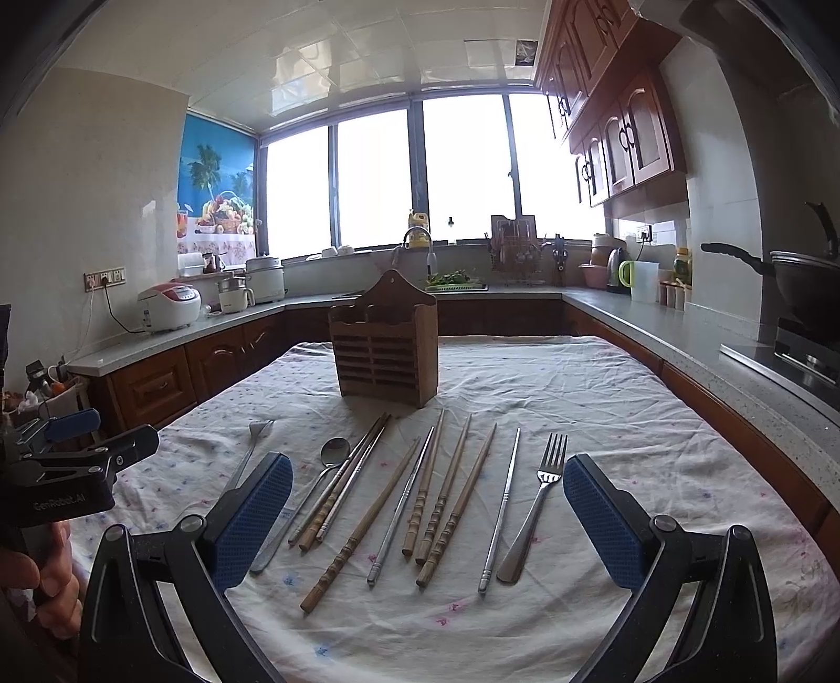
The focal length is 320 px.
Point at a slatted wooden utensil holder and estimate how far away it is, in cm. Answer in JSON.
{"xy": [386, 335], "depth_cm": 42.4}
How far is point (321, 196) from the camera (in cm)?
214.8
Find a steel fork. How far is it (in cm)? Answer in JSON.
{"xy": [549, 473], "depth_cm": 27.3}
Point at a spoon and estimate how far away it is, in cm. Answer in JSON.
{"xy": [336, 449], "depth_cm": 32.4}
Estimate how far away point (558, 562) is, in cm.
17.3
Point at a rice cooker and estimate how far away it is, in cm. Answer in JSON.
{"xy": [170, 304], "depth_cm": 104.3}
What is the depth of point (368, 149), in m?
2.003
